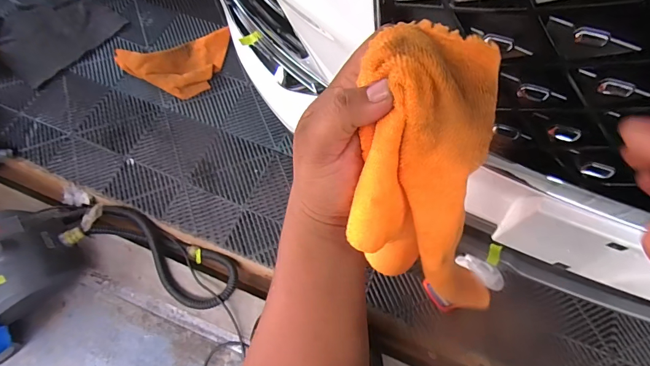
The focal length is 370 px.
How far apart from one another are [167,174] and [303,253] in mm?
948

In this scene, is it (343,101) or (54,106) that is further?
(54,106)

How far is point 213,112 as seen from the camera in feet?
3.949

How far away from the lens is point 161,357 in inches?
36.45

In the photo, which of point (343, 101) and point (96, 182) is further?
point (96, 182)

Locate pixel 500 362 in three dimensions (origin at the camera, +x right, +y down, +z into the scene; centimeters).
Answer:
(43.2, 44.1, 90.9)

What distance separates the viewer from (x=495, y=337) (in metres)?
0.916

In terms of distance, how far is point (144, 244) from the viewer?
1015 millimetres

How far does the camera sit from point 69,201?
1088 mm

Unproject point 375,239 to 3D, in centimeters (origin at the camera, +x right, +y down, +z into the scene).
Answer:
(3.4, 3.9, 25.2)

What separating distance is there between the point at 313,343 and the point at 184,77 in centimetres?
115.2

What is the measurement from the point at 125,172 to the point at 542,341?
1.224 metres

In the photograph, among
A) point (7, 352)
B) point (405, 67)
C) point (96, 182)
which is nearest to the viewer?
point (405, 67)

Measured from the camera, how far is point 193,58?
1.252 meters

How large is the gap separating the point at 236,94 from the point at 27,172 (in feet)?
2.285

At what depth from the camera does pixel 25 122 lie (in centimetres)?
117.4

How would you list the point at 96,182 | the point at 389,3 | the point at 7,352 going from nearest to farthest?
the point at 389,3, the point at 7,352, the point at 96,182

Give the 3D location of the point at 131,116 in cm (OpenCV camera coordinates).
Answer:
(-62.3, -21.3, 118.9)

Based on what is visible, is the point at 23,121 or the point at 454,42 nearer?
the point at 454,42

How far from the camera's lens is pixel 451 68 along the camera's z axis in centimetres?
20.4

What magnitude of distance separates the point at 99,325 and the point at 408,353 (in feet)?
2.642

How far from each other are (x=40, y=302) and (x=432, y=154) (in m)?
1.075

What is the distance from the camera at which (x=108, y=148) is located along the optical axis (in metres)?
1.144
